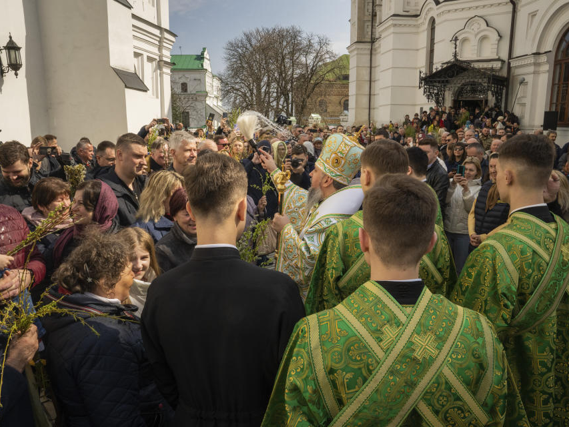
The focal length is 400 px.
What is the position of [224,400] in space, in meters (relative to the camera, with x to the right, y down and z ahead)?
(-0.25, 0.79, 1.70)

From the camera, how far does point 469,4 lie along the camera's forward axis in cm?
2026

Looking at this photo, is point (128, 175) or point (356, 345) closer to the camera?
point (356, 345)

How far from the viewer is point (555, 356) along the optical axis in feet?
7.47

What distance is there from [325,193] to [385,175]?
1.45 meters

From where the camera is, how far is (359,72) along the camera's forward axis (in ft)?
101

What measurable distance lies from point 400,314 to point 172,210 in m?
2.42

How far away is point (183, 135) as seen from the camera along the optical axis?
509 centimetres

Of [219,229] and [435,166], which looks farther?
[435,166]

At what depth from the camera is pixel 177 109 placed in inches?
1289

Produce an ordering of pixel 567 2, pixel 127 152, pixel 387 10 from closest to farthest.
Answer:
pixel 127 152, pixel 567 2, pixel 387 10

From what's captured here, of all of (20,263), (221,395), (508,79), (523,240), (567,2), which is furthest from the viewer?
(508,79)

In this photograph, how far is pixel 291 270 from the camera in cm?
283

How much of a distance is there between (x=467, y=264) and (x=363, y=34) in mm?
32543

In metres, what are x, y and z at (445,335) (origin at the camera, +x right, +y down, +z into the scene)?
(0.57, 0.44, 1.43)

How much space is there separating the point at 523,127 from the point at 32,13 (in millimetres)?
18736

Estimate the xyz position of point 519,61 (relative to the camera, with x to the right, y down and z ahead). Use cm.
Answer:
(1042, -674, 1770)

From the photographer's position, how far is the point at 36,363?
206 cm

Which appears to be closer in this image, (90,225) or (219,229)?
(219,229)

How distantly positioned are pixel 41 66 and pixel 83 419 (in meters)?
12.7

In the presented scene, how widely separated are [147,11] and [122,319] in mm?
17743

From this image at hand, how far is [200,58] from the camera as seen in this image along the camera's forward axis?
200ft

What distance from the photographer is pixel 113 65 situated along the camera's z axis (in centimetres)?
1234
